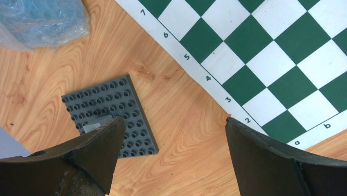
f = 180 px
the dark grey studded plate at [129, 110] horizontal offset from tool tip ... left 2.7 in
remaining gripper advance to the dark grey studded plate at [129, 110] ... 2.7 in
